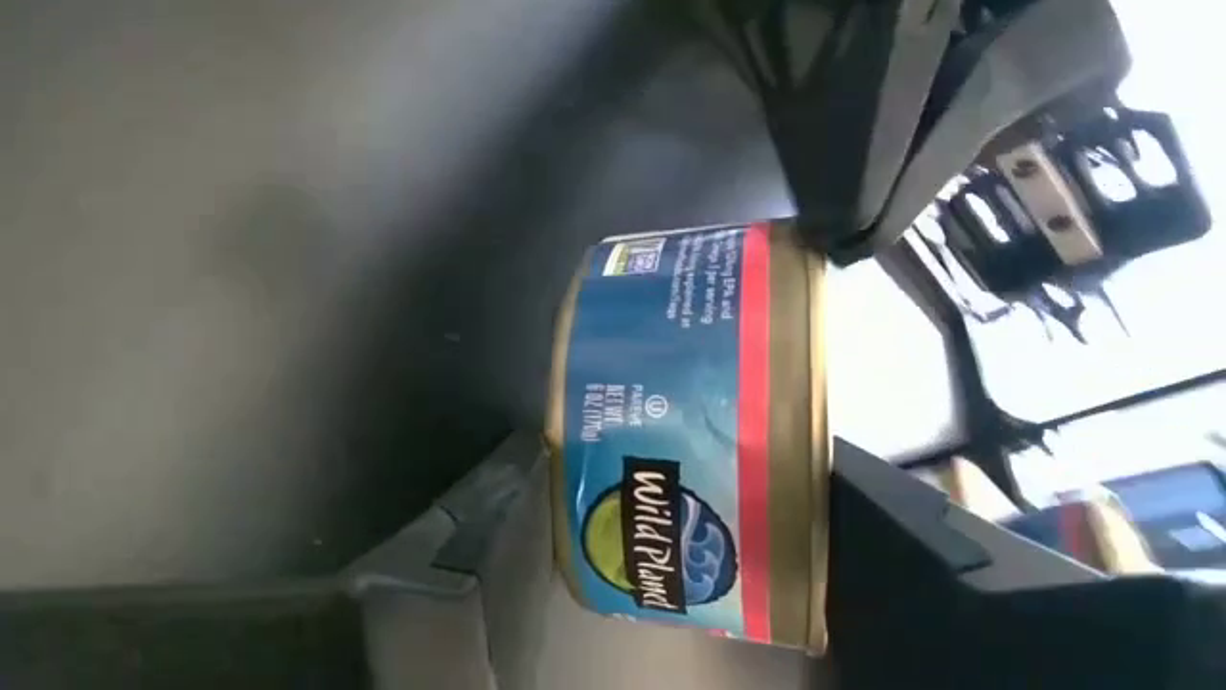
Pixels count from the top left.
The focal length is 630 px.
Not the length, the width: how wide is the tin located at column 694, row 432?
about 42 mm
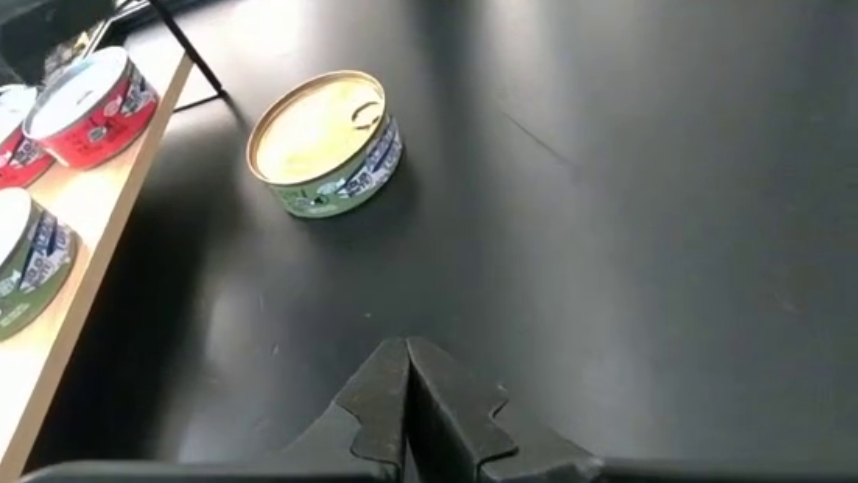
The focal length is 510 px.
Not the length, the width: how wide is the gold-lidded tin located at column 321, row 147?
about 73 mm
